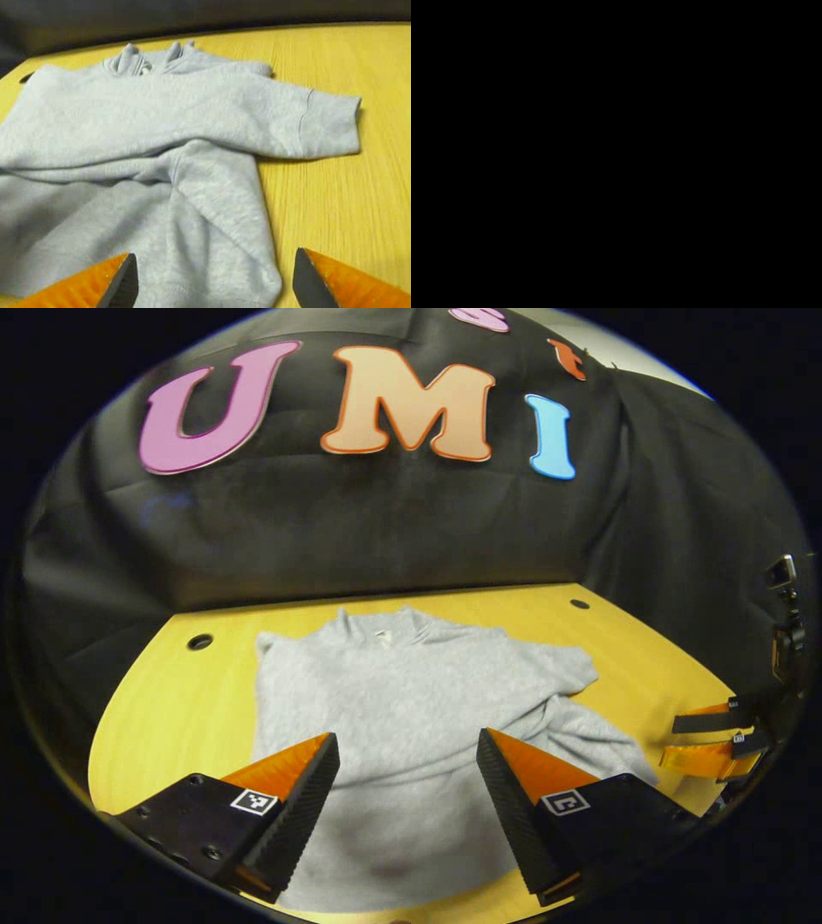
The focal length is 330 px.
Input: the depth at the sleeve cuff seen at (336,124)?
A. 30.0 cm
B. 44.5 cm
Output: A
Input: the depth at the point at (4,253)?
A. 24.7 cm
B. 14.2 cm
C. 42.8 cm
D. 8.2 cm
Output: A
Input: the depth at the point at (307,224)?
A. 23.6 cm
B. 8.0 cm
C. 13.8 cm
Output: A
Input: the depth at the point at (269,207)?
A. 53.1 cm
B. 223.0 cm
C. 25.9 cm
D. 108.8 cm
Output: C
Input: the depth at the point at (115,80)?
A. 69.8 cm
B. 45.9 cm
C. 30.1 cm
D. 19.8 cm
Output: B
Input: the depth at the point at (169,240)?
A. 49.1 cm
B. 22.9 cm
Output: B
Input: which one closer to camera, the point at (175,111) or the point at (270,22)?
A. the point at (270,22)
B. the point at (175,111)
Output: B
